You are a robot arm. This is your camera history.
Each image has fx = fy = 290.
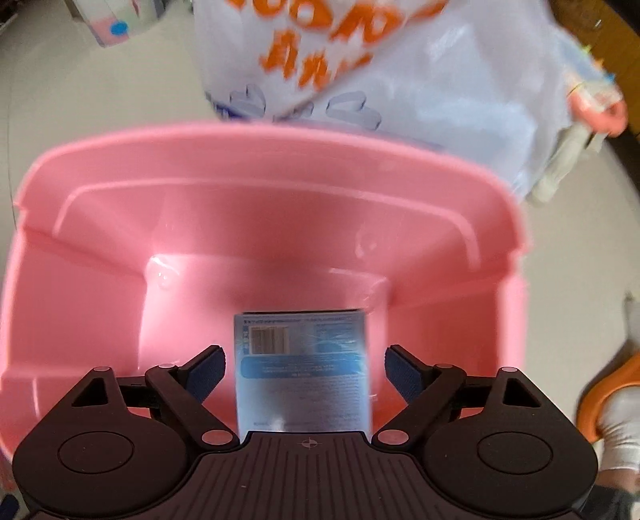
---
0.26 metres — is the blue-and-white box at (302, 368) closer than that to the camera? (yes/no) yes
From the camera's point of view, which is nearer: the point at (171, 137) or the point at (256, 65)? the point at (171, 137)
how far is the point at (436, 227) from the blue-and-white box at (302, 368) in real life 0.112 metres
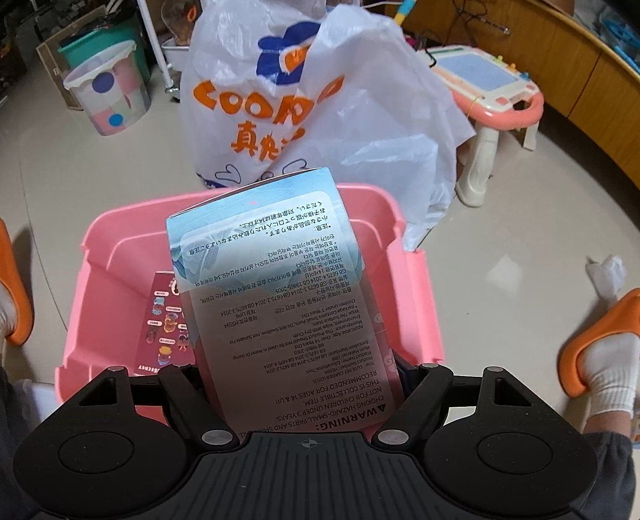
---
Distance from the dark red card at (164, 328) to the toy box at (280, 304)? 0.198 metres
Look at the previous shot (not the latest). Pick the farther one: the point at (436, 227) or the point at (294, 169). the point at (436, 227)
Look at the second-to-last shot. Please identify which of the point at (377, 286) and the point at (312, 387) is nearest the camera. the point at (312, 387)
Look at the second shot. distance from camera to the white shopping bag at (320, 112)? 0.280 metres
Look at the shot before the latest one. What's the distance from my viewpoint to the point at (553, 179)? 0.258 metres
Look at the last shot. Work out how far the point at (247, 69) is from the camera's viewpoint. 0.259 metres
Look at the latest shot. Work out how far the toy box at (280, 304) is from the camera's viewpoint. 0.096 metres
